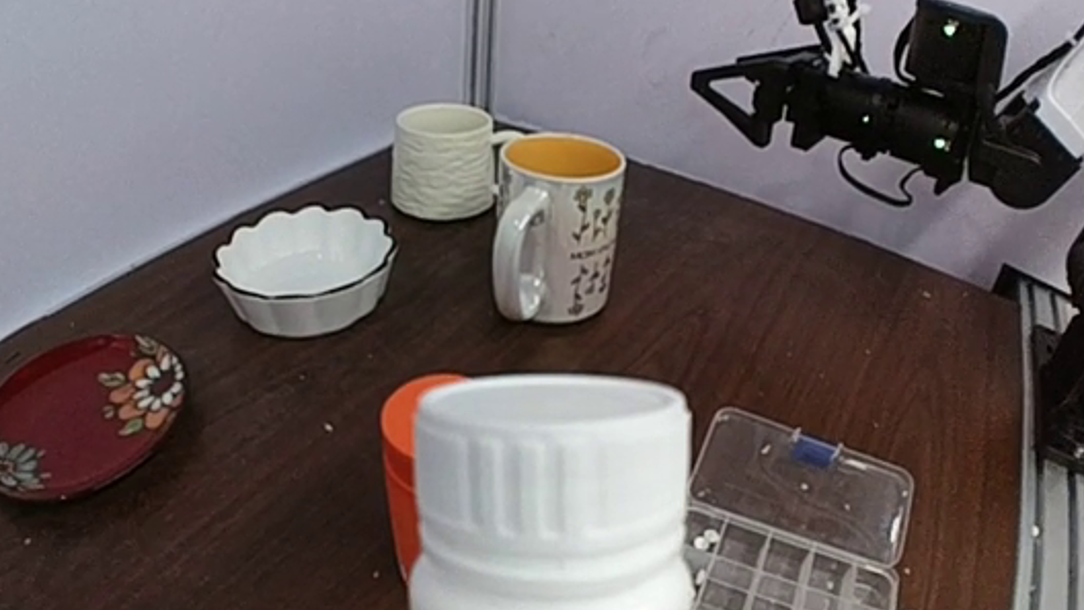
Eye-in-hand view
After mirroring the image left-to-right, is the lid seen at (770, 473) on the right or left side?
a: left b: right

a

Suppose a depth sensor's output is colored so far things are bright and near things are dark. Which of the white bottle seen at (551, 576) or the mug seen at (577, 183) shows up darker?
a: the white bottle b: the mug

a

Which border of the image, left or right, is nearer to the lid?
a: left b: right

b

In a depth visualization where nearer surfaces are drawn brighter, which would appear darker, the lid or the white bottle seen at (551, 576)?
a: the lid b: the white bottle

a

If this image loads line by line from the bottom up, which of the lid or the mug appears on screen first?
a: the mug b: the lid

b

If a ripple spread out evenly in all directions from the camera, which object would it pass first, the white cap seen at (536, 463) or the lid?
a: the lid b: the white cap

b

